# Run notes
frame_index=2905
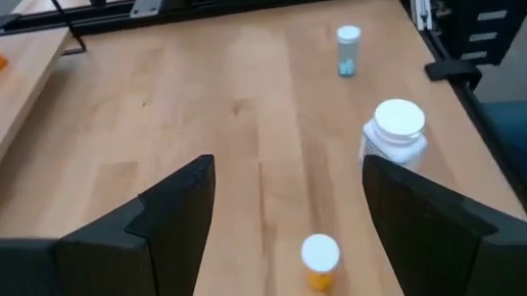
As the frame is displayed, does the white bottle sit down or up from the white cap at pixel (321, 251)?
Up
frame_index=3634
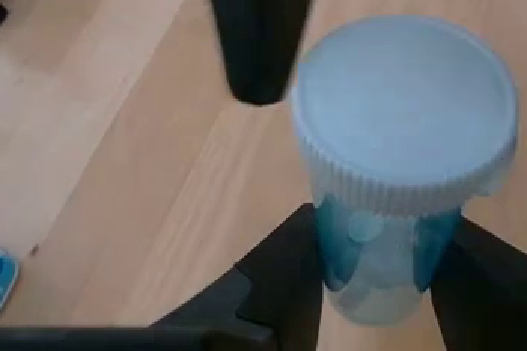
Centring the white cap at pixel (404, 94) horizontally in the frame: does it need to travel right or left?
Left
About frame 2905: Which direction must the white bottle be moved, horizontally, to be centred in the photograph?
Left
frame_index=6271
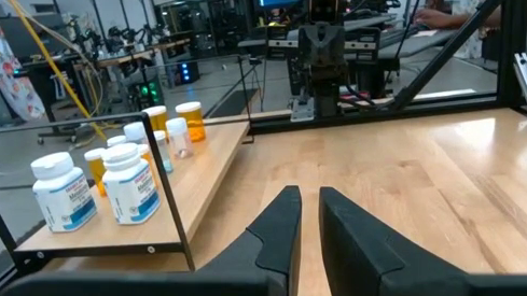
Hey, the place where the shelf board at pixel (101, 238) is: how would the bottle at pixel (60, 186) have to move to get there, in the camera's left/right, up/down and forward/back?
Right 1.9 inches, down 2.2 inches, back 0.2 inches
